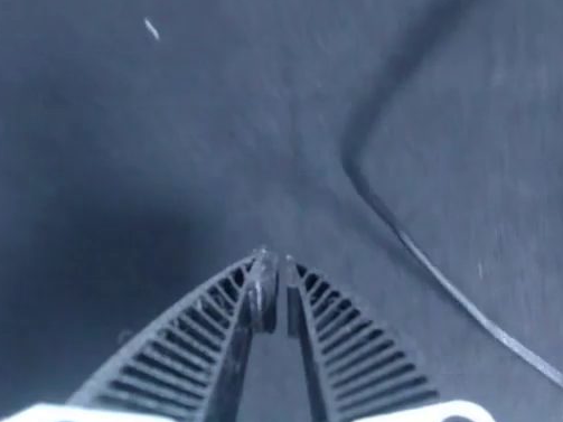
Prompt: What distance separates the spot at pixel (550, 71) from the camera in cm? Use a full sentence.
Response: In this image, the depth of the spot at pixel (550, 71) is roughly 21.9 centimetres.

Prompt: What distance separates the spot at pixel (321, 213) from the camera in cm? Use a full sentence.
Response: In this image, the depth of the spot at pixel (321, 213) is roughly 21.3 centimetres.

Prompt: What distance separates the spot at pixel (396, 9) from the camera in cm? Use a full sentence.
Response: In this image, the depth of the spot at pixel (396, 9) is roughly 23.4 centimetres.

Prompt: What distance separates the spot at pixel (448, 252) from the camera in cm? Use a full sentence.
Response: In this image, the depth of the spot at pixel (448, 252) is roughly 20.4 centimetres.

Prompt: What distance separates the spot at pixel (362, 109) from the camera in cm? Use a full sentence.
Response: In this image, the depth of the spot at pixel (362, 109) is roughly 22.4 centimetres.

Prompt: What distance separates the spot at pixel (460, 271) from the camera in cm? Use a full sentence.
Response: In this image, the depth of the spot at pixel (460, 271) is roughly 20.2 centimetres.

Prompt: Looking at this photo, what's the depth of the spot at pixel (170, 293) in cm? Use a full sentence.
Response: The camera is separated from the spot at pixel (170, 293) by 21.2 centimetres.

